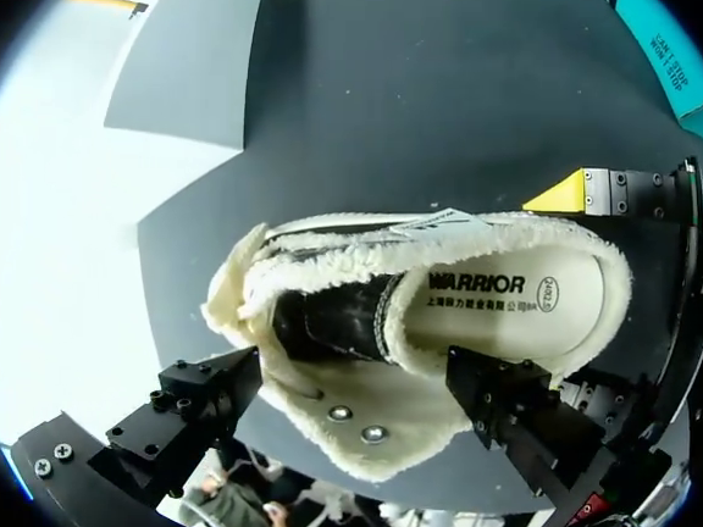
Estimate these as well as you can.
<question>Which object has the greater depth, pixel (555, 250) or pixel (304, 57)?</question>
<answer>Pixel (304, 57).</answer>
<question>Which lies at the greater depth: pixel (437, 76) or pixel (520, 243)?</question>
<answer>Pixel (437, 76).</answer>
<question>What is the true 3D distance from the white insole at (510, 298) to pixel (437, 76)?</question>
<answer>5.7 in.</answer>
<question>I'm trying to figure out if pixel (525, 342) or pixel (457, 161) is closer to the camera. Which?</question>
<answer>Pixel (525, 342).</answer>
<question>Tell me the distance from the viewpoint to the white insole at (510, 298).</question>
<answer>4.3 in.</answer>
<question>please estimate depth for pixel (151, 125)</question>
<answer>5.0 in.</answer>
